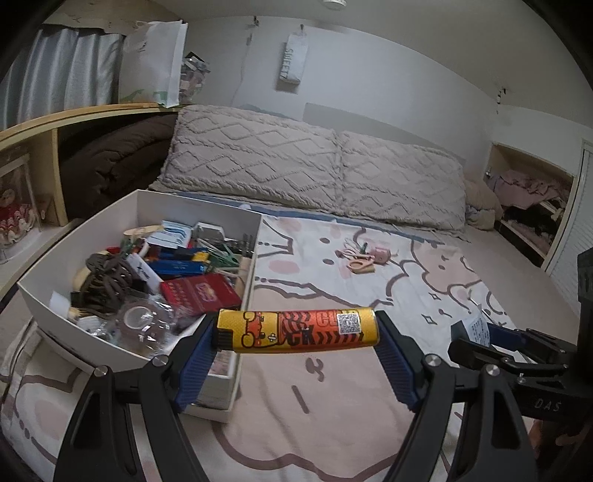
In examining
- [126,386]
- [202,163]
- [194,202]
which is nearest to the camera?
[126,386]

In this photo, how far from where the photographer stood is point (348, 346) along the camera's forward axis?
3.82 inches

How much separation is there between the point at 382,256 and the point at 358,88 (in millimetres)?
1080

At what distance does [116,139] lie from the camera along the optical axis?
0.426 meters

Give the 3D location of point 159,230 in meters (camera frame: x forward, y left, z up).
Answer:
(0.331, 0.223, 0.040)

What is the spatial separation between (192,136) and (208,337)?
80.8cm

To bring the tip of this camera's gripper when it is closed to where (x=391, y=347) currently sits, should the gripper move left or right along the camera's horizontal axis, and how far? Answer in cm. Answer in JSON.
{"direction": "right", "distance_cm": 4.2}

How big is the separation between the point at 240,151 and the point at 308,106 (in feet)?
2.150

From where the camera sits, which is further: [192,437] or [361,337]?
[192,437]

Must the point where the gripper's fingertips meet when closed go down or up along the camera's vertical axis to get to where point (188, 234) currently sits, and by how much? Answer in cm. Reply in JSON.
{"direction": "up", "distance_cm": 7.0}

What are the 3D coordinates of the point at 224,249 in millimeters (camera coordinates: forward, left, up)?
(360, 114, 8)

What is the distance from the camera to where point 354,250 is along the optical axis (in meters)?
0.544

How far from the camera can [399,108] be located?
41.35 inches

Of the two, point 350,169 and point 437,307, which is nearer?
point 437,307

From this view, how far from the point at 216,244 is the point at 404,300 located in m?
0.374

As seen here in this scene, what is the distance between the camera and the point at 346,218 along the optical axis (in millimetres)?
782

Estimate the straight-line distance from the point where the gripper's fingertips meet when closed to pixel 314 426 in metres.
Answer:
0.168

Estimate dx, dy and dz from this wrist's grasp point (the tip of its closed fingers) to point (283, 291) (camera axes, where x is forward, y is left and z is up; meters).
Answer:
(0.264, 0.019, -0.029)

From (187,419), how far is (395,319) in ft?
1.149

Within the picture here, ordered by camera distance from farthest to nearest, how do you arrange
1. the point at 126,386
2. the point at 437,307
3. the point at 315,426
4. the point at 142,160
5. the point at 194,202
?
the point at 142,160
the point at 437,307
the point at 194,202
the point at 315,426
the point at 126,386

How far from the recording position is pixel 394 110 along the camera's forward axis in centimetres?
106.3

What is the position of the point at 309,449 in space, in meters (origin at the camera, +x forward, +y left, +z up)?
(0.171, -0.015, -0.200)

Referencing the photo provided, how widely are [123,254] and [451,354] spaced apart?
15.73 inches

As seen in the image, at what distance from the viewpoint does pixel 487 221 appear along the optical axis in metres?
1.001

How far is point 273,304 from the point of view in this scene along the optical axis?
1.192 feet

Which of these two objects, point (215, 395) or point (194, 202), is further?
point (194, 202)

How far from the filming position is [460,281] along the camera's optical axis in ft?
1.671
